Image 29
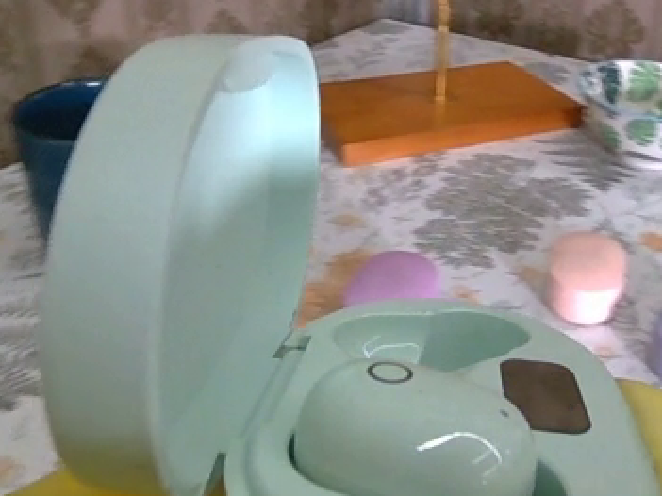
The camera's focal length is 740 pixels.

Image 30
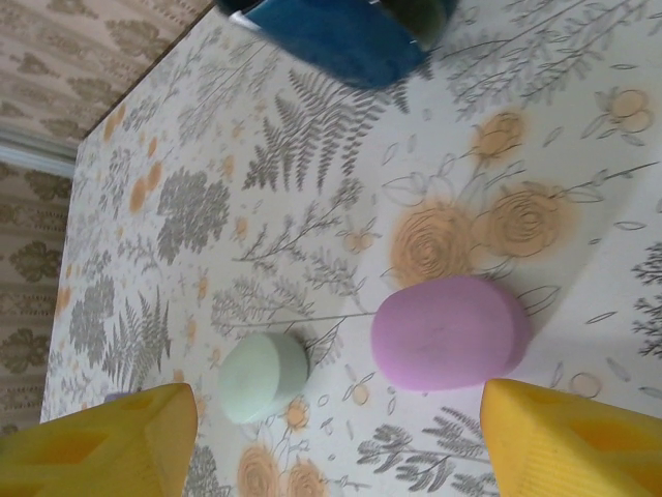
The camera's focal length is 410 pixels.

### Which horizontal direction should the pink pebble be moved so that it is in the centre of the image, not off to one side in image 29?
left

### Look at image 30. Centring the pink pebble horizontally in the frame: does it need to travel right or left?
left

